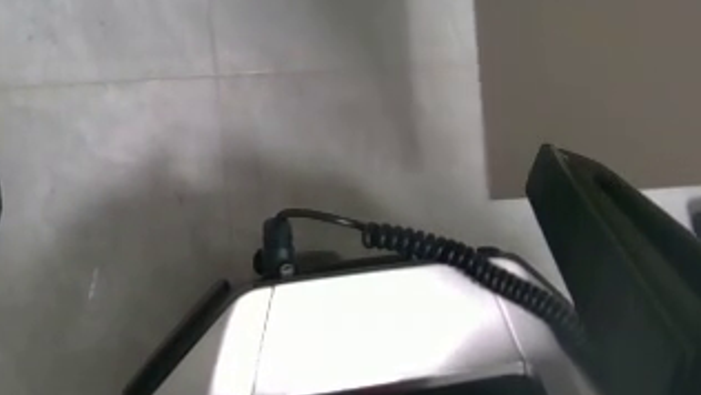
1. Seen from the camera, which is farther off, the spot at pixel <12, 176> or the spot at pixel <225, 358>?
The spot at pixel <12, 176> is further.
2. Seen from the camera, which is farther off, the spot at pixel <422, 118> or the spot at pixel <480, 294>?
The spot at pixel <422, 118> is further.
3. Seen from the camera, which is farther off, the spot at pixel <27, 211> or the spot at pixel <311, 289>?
The spot at pixel <27, 211> is further.
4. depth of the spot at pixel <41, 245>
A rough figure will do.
I'd estimate 28 in.
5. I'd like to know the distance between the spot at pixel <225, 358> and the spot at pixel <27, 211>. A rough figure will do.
Straight line: 13 in.
